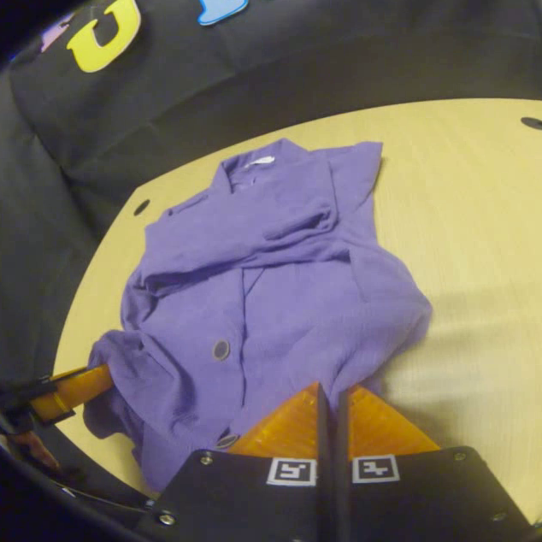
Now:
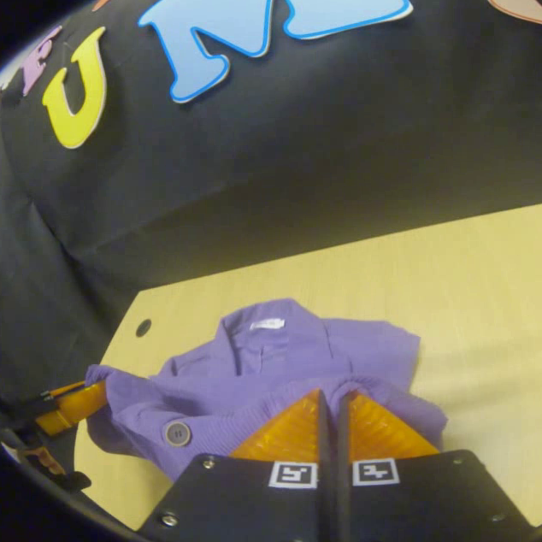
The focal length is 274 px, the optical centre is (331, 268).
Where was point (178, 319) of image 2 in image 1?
[176, 189]
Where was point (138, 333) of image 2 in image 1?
[136, 213]
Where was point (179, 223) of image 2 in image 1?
[186, 112]
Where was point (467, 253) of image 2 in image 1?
[420, 119]
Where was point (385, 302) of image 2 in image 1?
[354, 143]
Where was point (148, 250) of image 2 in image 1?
[152, 143]
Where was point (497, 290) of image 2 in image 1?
[442, 134]
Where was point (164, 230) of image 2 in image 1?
[172, 121]
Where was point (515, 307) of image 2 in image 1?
[456, 142]
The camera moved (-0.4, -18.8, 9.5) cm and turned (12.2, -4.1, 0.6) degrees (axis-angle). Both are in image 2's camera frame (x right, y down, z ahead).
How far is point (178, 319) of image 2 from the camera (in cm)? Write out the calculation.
Match in image 1: (176, 189)
Lens distortion: too large to triangulate
Depth by eye ≈ 46.0 cm
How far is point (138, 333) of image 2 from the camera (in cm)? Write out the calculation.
Match in image 1: (136, 213)
Lens distortion: too large to triangulate
Depth by eye ≈ 47.2 cm
